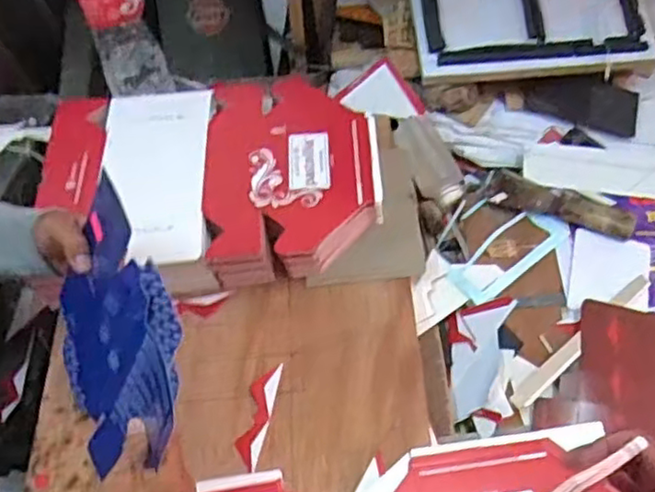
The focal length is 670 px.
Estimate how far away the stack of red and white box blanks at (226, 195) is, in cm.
82.0
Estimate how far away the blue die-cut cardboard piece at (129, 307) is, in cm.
60.5
